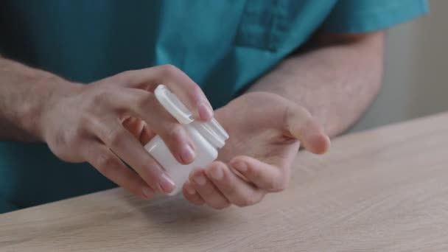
Let me know how far beyond the pill bottle cap at column 188, row 118 the spot at column 70, row 26 sits along the viewing direction.
The gap is 277 mm.
Depth estimate for the white pill bottle, please.
The white pill bottle sits about 705 mm away.
What is the distance between the white pill bottle at column 197, row 135 and the pill bottle cap at column 188, row 118, measured point to point?
The distance is about 23 mm.
Is the spot at column 272, row 113 nearer than 400 mm to the camera or not? (Y/N)
N.
distance from camera to the spot at column 400, row 169?
About 856 mm.
Please give distance of the spot at column 345, row 164 from the spot at column 70, row 26.
Approximately 354 mm.
Let me know the depth of the spot at column 345, row 164.
Estimated at 871 mm.
If you measured straight from the spot at column 272, row 113 to the spot at column 400, row 169 with a ruler, what would you get?
I get 168 mm.
